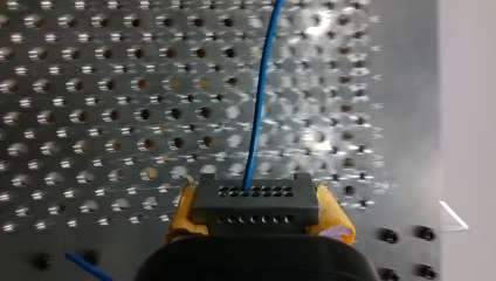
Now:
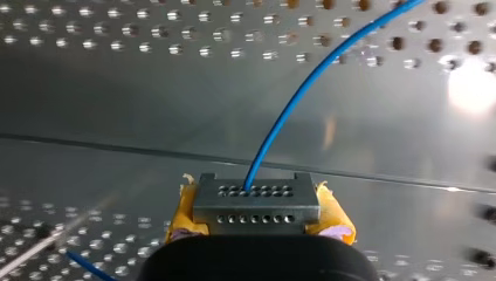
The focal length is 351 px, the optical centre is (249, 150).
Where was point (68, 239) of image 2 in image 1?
out of view
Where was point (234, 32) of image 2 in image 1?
out of view
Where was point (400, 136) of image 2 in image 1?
out of view
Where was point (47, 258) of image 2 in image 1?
out of view
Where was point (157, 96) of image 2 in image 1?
out of view
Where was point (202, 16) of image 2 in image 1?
out of view
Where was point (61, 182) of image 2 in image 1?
out of view
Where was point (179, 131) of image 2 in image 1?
out of view
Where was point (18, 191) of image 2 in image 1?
out of view
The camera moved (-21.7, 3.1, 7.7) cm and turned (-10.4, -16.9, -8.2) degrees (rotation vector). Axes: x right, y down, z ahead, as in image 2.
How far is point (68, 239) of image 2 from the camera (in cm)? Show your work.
Match in image 1: out of view, so can't triangulate
Depth by eye ~ 27.9 cm
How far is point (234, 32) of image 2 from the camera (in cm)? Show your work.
Match in image 1: out of view, so can't triangulate
Depth by eye ~ 21.2 cm
